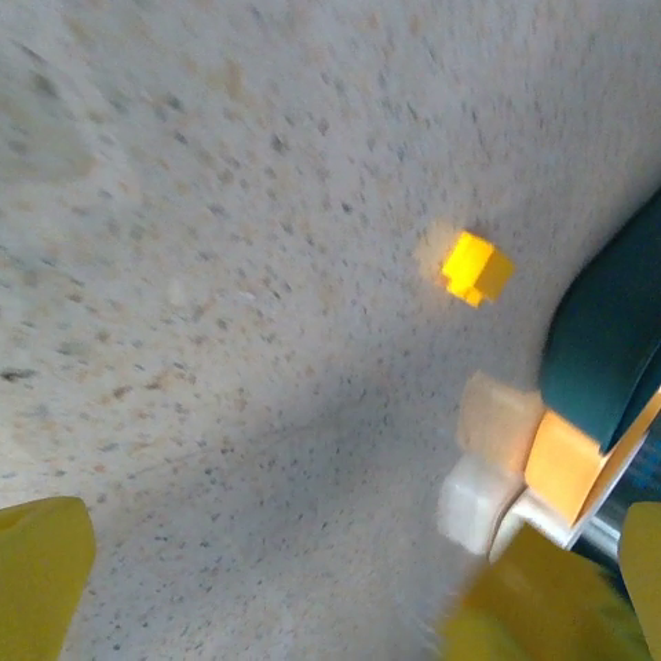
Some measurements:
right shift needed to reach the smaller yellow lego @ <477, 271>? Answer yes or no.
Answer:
Yes.
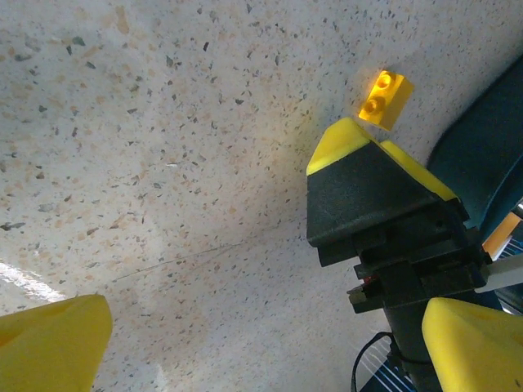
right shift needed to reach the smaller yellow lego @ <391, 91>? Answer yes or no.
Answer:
Yes.
